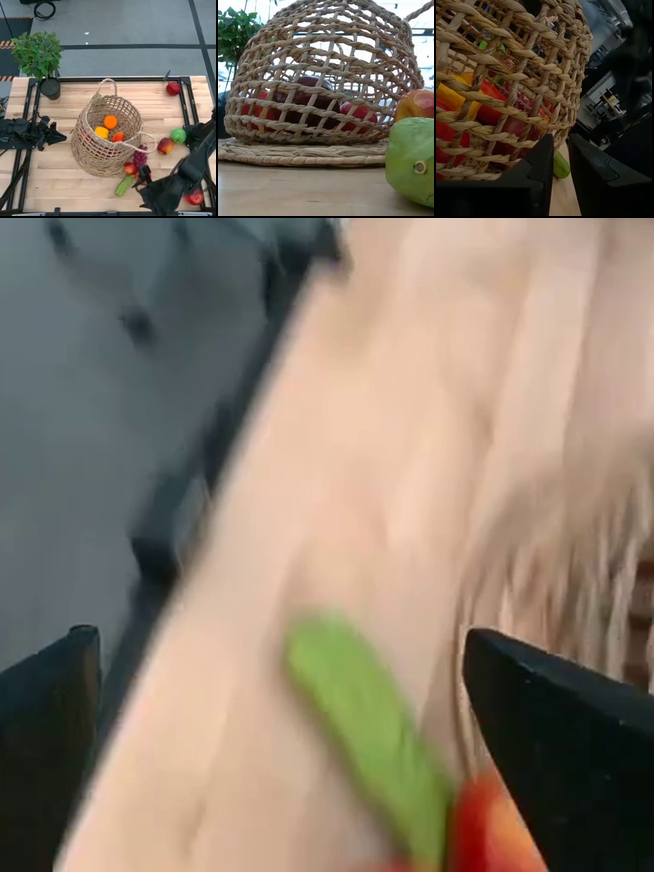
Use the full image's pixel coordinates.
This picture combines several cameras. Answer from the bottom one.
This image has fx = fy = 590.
At what distance from the camera does the point at [538, 335] appear in metres?
Approximately 0.444 metres.
camera to the point at [472, 683] distance pls
Give it in metres.
It's about 0.111 metres away.
Is the cucumber at [367, 736] or is the point at [570, 833] the farther one from the camera?
The cucumber at [367, 736] is the farther one.
How far off is the point at [507, 455] from whoever took this picture in metres?
About 0.398 metres.
